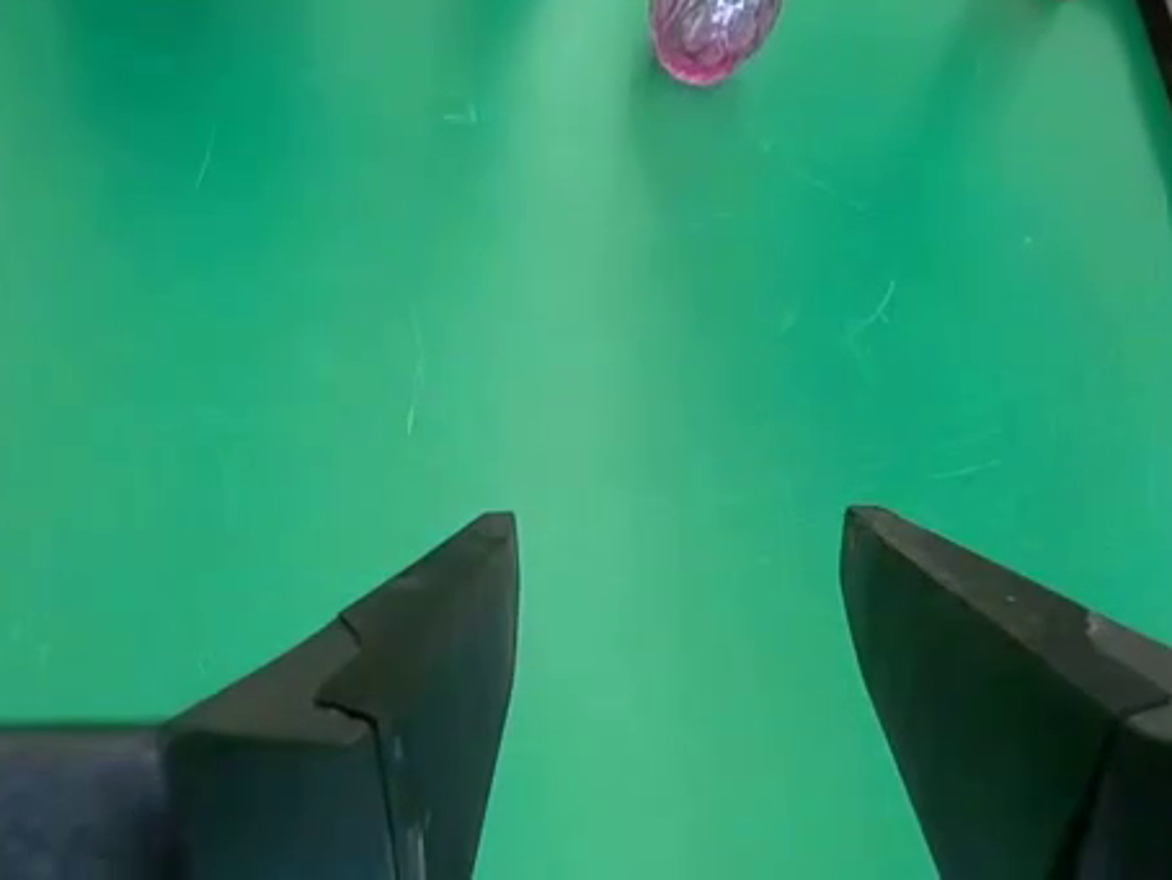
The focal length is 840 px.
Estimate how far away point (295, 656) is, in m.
0.07
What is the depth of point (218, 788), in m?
0.04
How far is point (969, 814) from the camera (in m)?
0.08
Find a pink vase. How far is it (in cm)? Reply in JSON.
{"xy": [729, 24], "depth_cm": 38.0}
